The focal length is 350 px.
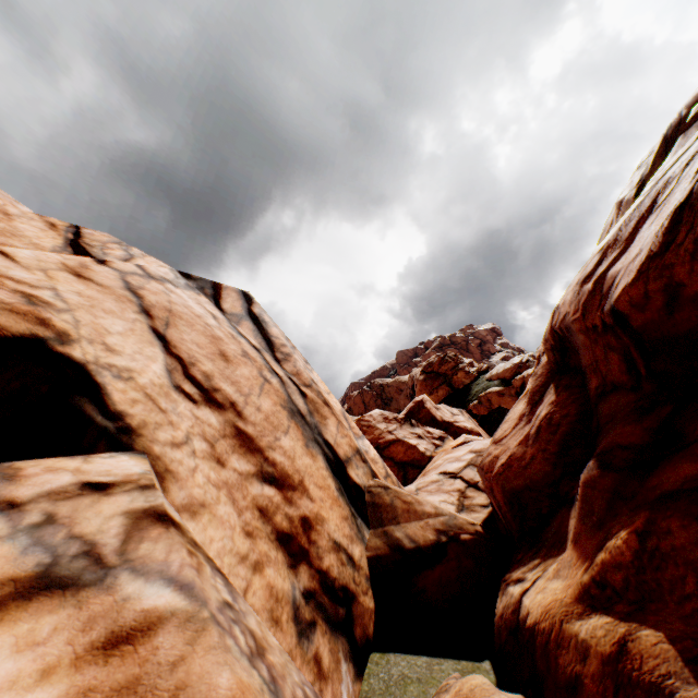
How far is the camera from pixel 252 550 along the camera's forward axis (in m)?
6.38

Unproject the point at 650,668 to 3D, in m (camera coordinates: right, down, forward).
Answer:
(3.24, 3.42, 3.74)

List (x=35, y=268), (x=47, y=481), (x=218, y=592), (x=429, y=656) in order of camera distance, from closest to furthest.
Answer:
(x=218, y=592) < (x=47, y=481) < (x=35, y=268) < (x=429, y=656)

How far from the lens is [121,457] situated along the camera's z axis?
193 inches

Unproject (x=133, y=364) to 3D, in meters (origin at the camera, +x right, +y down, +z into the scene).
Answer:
(-3.94, 0.29, 6.38)

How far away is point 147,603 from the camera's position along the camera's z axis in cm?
272

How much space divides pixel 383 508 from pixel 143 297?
29.5 feet

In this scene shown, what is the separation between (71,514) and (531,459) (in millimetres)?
9513

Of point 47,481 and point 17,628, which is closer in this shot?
point 17,628

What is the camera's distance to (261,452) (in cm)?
844

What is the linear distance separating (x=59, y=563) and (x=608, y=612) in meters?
6.31

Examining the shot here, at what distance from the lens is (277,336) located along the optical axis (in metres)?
13.4

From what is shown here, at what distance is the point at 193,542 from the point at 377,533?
7798 millimetres

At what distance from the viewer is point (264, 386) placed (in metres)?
10.2

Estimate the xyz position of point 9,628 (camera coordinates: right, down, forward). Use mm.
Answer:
(-2320, 1910, 2383)

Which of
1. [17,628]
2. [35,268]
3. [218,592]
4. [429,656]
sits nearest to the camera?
[17,628]

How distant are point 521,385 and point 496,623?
4463 centimetres

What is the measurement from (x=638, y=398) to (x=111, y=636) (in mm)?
8026

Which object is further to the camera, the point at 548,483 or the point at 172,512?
the point at 548,483

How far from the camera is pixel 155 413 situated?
20.1 ft

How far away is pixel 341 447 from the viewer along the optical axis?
12.0 metres

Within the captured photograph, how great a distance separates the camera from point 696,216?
4410 millimetres
